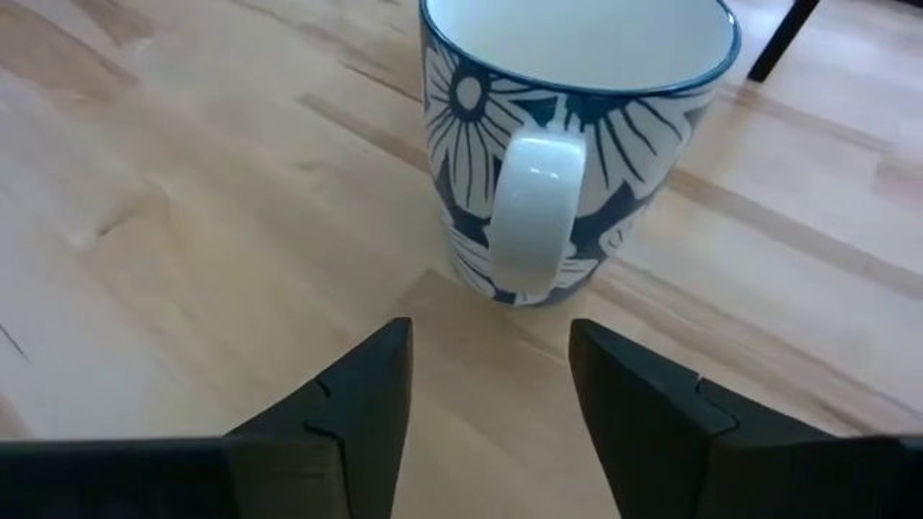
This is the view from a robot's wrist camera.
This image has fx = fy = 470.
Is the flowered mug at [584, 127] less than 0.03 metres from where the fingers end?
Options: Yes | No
No
